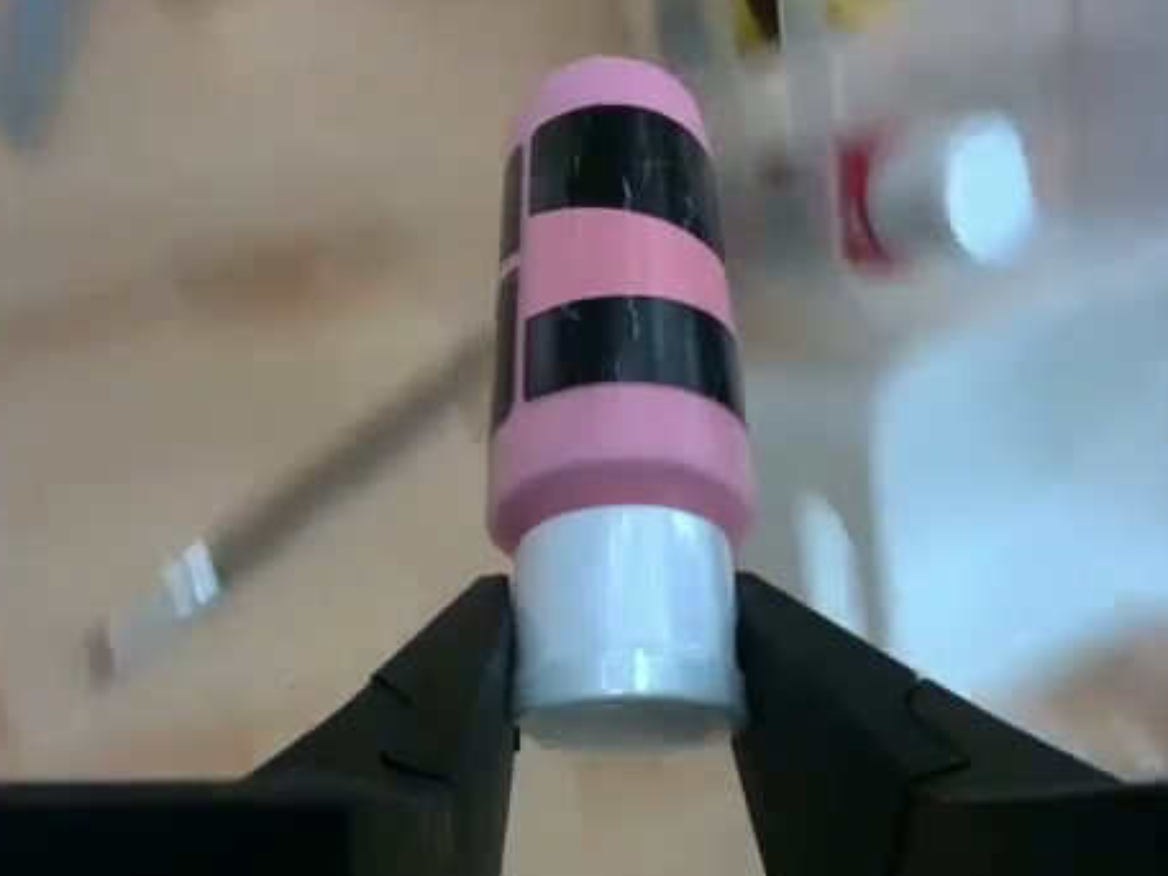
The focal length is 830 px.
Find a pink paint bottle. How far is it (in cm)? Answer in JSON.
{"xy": [623, 487], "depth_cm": 9.2}
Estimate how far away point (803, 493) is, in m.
0.23
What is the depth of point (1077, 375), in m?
0.33
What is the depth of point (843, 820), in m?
0.07
